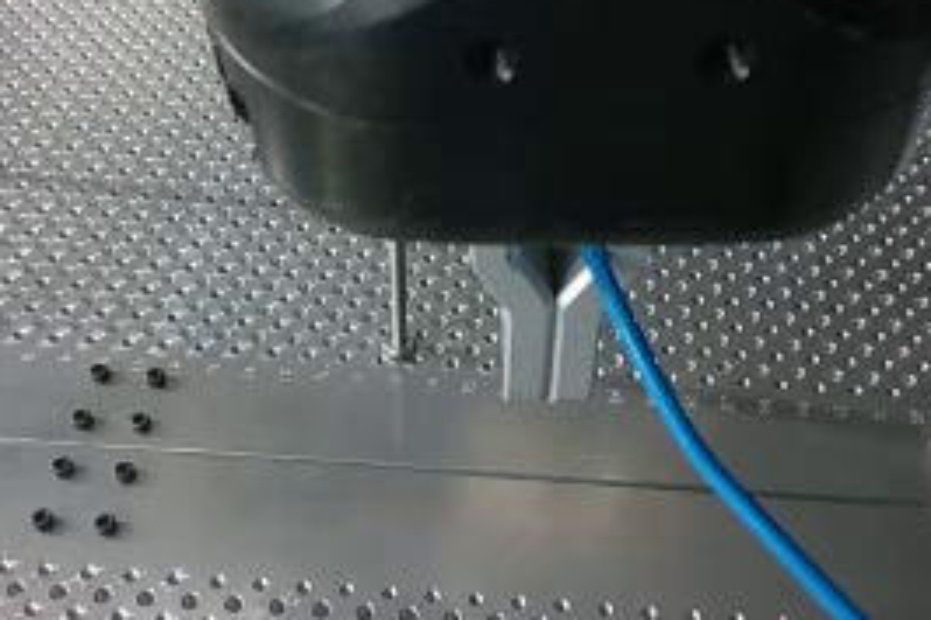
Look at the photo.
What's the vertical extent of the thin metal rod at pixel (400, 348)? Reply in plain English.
I'd say 5.0 centimetres.

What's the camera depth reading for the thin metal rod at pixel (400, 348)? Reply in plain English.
Depth: 58.7 centimetres.

